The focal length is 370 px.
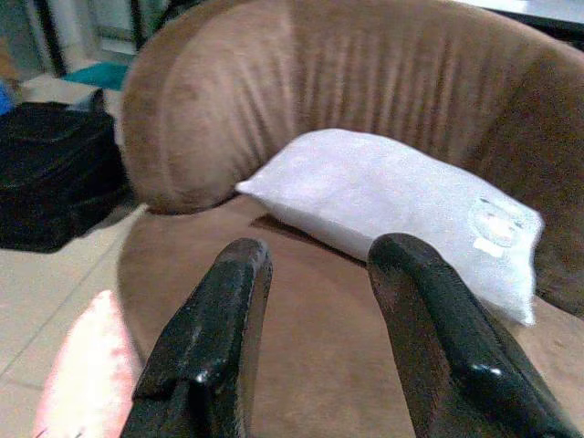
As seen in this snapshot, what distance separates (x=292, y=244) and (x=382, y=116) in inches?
12.81

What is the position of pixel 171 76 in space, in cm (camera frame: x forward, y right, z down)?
(57.6, -19.0, -21.9)

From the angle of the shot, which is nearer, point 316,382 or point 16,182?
point 316,382

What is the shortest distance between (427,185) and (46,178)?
2.990 ft

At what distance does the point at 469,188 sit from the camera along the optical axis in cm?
53.1

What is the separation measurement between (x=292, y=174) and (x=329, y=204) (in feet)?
0.245

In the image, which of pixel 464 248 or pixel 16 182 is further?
pixel 16 182

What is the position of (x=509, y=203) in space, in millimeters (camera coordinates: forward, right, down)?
(539, 312, -22)

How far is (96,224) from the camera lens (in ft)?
3.685

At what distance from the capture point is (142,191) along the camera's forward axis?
0.622 m

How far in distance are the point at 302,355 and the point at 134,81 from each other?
47.1cm

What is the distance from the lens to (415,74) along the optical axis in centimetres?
70.1

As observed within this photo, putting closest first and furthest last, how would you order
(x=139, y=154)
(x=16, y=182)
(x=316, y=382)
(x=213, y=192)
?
(x=316, y=382) < (x=139, y=154) < (x=213, y=192) < (x=16, y=182)

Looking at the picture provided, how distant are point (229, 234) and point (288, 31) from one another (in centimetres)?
39.0

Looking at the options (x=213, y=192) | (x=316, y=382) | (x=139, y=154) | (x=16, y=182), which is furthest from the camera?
(x=16, y=182)

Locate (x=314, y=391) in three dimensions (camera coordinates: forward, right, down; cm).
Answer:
(43.6, 2.3, 20.3)

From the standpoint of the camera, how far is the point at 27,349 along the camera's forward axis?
2.675 ft

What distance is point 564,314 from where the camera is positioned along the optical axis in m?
0.603

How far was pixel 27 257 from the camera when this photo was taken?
99.5cm

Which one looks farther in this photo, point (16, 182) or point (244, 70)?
point (16, 182)

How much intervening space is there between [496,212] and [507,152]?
0.216 m

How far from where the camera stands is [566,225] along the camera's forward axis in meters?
0.573

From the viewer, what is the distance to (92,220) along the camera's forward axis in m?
1.118
